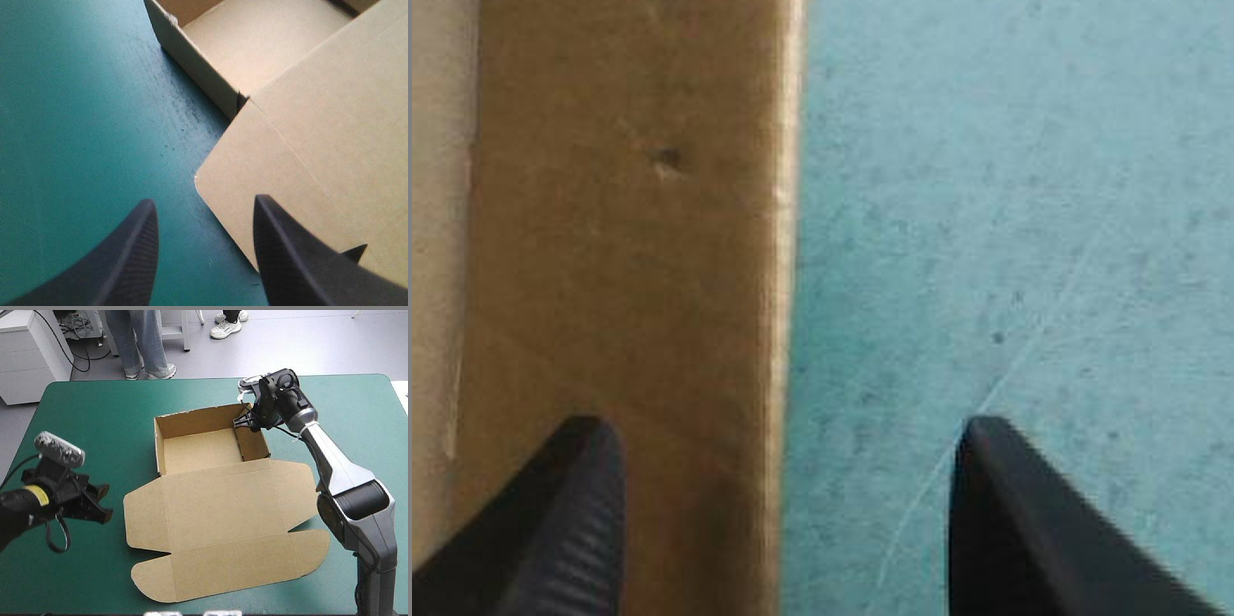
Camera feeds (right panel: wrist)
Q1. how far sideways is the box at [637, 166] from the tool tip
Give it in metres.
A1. left: 0.019

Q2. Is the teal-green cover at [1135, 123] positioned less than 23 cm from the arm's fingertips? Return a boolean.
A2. True

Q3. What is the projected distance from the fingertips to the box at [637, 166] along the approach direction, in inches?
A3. 1.4

